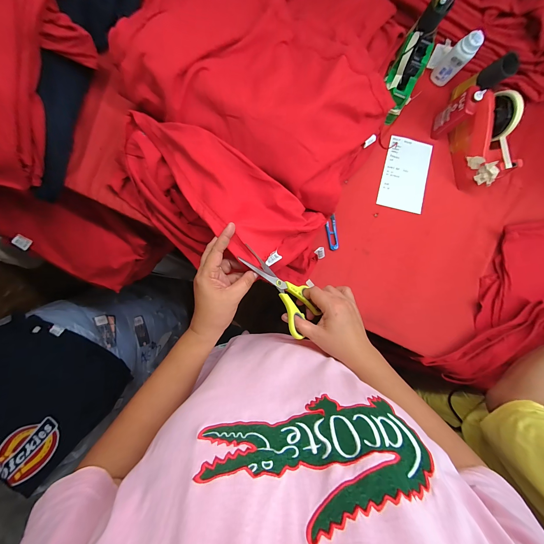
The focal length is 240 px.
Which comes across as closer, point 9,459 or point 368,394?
point 368,394

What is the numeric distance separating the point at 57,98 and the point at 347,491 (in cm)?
76.4

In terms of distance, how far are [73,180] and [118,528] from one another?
2.024 feet

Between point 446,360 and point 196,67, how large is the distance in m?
0.813

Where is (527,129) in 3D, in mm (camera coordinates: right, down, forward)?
(624, -348, 582)

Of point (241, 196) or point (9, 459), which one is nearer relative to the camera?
point (241, 196)

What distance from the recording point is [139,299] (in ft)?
3.465

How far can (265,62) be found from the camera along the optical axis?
44.8 cm

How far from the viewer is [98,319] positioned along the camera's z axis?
2.835 ft

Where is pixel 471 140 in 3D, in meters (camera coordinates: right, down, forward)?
(0.438, -0.288, 0.522)

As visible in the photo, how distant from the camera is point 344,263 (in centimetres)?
56.7

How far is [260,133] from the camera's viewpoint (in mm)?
432

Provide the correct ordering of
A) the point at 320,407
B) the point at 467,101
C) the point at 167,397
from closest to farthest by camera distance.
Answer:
the point at 320,407 < the point at 167,397 < the point at 467,101

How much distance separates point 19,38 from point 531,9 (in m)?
0.927

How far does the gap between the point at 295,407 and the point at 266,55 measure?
589mm

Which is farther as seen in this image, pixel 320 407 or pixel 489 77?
pixel 489 77

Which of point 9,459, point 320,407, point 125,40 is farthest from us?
point 9,459

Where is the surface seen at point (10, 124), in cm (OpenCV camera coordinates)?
(-47.4, -26.7, 43.1)

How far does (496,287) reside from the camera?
0.574 metres

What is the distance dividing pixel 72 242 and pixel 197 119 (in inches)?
18.52

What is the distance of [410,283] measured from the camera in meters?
0.591

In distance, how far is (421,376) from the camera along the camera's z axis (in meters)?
0.762

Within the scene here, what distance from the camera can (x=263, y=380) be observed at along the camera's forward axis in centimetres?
29.6
